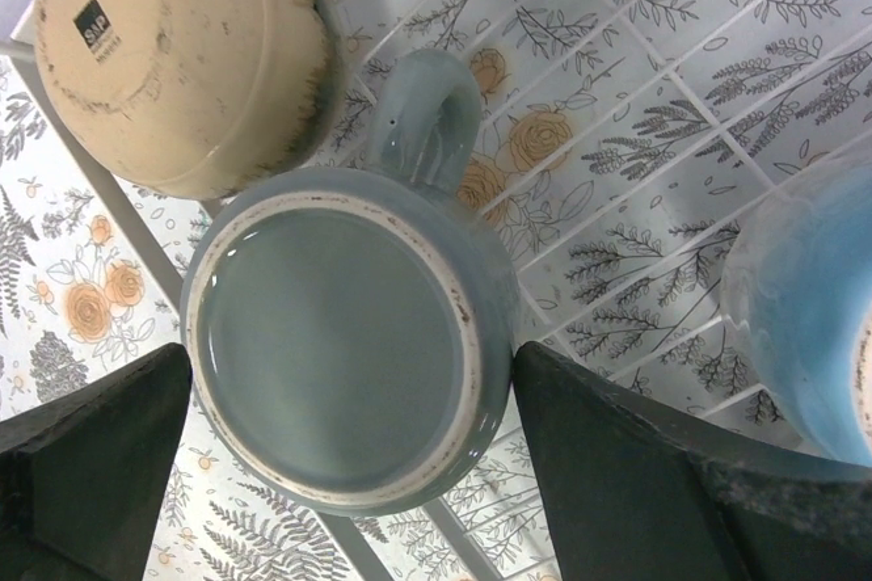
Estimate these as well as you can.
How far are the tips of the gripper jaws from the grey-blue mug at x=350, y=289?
Roughly 0.022 m
